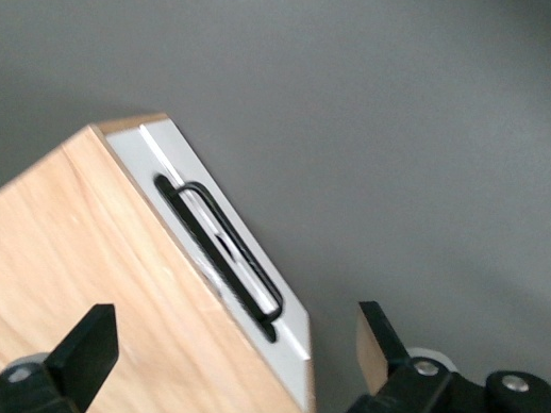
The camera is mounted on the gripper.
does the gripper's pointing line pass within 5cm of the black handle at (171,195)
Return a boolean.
False
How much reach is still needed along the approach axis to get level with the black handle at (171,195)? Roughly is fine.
Approx. 9in.
